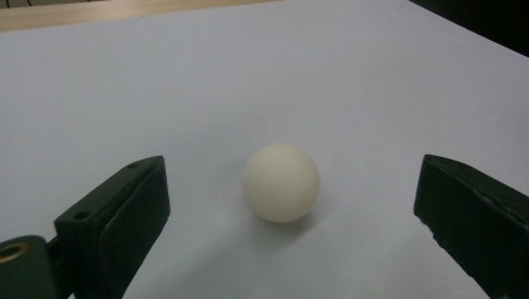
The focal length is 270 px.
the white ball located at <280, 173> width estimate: 3.7cm.
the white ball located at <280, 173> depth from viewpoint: 12.5cm.
